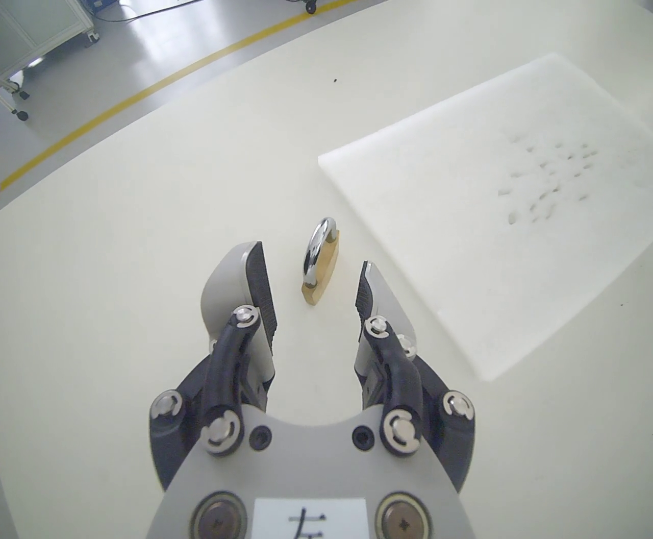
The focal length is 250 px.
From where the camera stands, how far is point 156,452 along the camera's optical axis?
0.197 feet

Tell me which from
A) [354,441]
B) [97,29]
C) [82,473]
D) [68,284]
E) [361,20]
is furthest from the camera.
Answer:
[97,29]

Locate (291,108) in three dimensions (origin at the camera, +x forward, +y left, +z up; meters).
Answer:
(0.233, 0.026, 0.156)

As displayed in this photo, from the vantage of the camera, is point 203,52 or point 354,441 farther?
point 203,52

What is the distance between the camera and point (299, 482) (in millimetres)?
52

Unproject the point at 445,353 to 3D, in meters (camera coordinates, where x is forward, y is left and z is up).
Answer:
(0.152, -0.081, -0.053)

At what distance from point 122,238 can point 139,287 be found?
0.051 meters

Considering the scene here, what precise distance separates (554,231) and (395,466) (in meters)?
0.207

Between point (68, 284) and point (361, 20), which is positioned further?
point (361, 20)

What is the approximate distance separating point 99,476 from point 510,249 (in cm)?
32.0

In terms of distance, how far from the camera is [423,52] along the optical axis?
0.247m

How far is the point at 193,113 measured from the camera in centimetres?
24.2

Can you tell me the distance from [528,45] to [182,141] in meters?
0.387

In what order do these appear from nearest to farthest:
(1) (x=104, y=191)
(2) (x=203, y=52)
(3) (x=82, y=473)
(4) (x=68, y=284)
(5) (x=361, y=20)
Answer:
(3) (x=82, y=473) → (4) (x=68, y=284) → (1) (x=104, y=191) → (5) (x=361, y=20) → (2) (x=203, y=52)

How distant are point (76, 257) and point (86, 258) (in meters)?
0.012

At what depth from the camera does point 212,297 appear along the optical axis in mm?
90

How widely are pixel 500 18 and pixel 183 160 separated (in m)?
0.405

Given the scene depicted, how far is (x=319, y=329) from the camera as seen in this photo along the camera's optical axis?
0.536ft

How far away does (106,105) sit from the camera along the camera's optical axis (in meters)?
1.445

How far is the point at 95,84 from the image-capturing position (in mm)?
1536

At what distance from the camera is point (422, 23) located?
0.870 feet

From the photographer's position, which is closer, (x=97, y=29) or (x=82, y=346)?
(x=82, y=346)

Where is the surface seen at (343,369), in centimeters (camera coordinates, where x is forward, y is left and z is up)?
(15.5, -1.6, -6.4)
